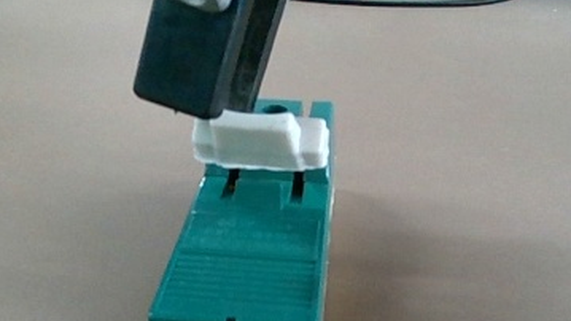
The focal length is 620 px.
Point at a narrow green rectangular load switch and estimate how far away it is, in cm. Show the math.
Location: (237, 312)
Opposite edges: (169, 265), (325, 277)
Apparent span = sqrt((325 - 169)^2 + (277 - 265)^2) = 156 px
True span: about 4.3 cm
Distance = focal length * true span / apparent span = 620 * 4.3 / 156 = 17.1 cm
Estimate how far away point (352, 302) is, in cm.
20.2
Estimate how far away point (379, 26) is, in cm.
48.7
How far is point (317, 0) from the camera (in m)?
0.56
